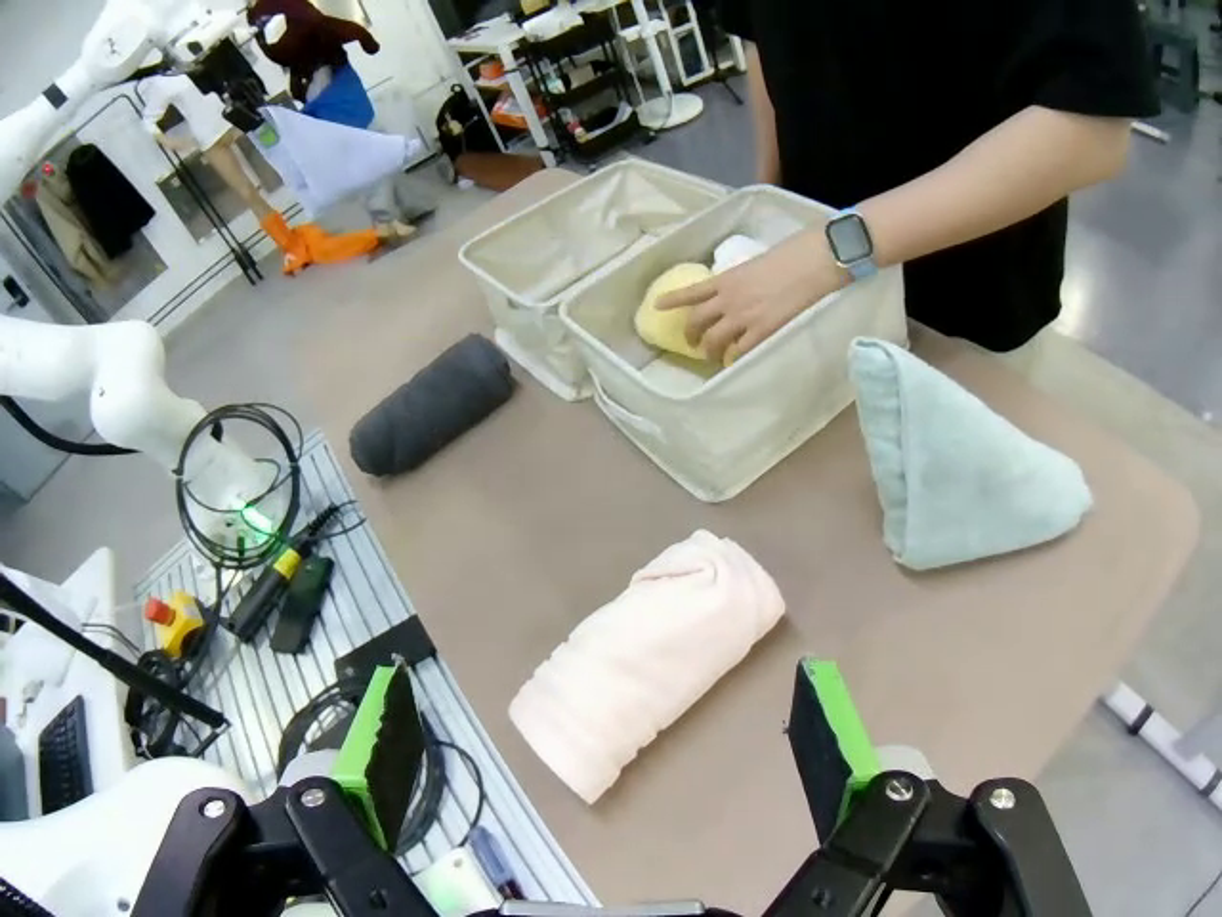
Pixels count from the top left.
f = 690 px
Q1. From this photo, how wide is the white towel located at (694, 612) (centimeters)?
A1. Roughly 9.6 cm.

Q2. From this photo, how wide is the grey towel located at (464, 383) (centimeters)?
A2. Roughly 8.4 cm.

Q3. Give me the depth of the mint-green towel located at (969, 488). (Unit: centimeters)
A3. Roughly 45.8 cm.

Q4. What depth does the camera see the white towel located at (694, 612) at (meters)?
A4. Roughly 0.482 m.

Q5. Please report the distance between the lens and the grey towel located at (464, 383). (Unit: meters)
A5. Roughly 0.771 m.

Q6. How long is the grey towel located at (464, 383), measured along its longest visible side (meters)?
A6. Roughly 0.212 m.

